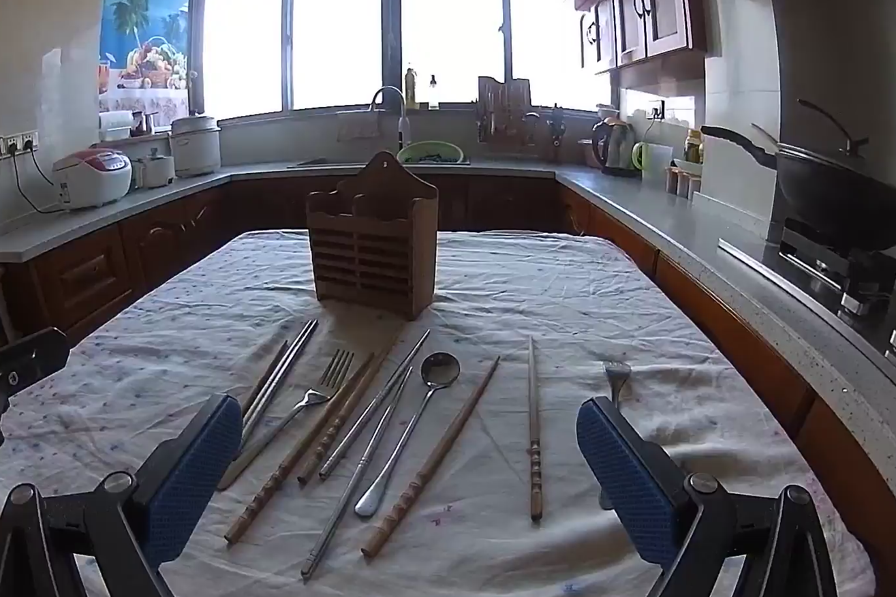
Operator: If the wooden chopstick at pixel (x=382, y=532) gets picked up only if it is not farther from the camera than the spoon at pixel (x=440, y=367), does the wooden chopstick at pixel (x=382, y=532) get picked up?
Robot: Yes.
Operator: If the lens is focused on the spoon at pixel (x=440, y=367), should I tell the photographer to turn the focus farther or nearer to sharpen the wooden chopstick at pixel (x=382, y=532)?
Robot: Nearer.
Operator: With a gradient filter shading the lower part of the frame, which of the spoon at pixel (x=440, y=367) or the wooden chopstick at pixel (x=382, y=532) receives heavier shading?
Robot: The wooden chopstick.
